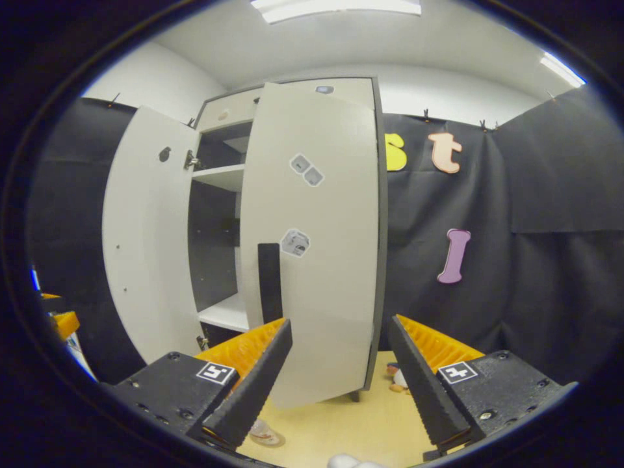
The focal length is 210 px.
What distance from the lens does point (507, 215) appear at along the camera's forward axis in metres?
0.716

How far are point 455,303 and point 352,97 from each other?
3.573ft

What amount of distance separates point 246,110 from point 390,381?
1.165 metres

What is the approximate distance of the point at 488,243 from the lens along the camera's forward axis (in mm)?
763

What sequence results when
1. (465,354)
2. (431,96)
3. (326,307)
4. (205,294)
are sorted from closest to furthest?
(465,354) < (326,307) < (205,294) < (431,96)

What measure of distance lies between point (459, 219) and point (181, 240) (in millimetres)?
1106

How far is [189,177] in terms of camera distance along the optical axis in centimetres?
45.5

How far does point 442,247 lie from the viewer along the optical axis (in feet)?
2.771

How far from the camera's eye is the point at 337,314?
393mm

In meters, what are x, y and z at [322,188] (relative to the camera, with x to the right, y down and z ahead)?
(0.018, -0.093, 0.366)

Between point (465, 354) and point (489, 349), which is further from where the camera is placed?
point (489, 349)

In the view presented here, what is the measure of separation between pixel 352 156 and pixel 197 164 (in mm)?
401

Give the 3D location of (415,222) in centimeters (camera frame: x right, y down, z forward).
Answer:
(47.7, -6.3, 88.6)

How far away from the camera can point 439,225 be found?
2.790 feet

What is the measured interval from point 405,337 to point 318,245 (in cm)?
27.9

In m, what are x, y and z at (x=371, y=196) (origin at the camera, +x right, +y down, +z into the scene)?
(0.115, -0.084, 0.391)

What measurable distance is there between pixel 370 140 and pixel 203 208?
1.602 feet

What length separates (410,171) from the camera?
2.922 ft

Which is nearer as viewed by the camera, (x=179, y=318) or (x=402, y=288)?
(x=179, y=318)

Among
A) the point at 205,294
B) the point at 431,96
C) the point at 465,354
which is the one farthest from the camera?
the point at 431,96

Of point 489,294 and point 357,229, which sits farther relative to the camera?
point 489,294

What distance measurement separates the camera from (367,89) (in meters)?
0.396

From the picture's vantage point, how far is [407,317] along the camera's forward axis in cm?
88.2
